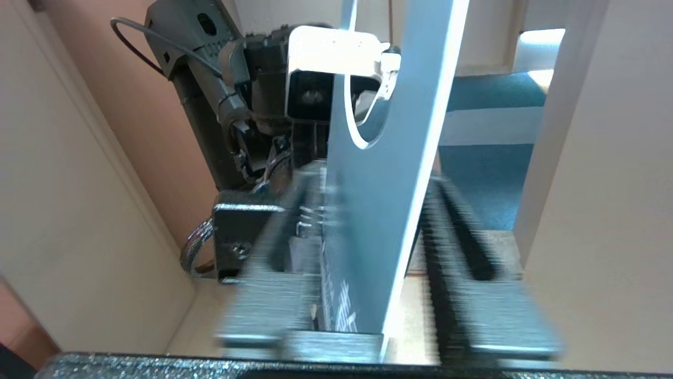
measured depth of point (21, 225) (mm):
728
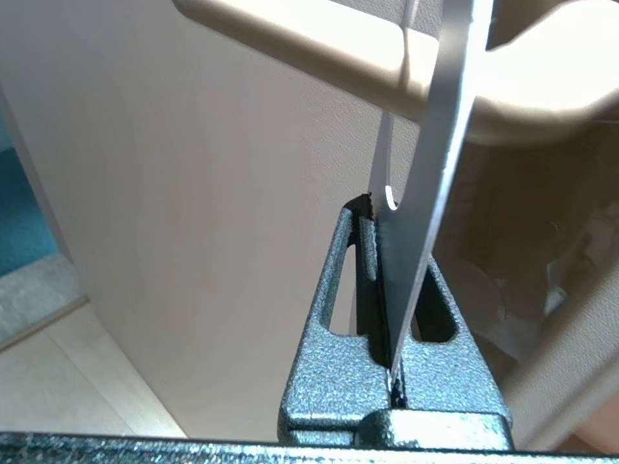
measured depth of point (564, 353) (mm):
167
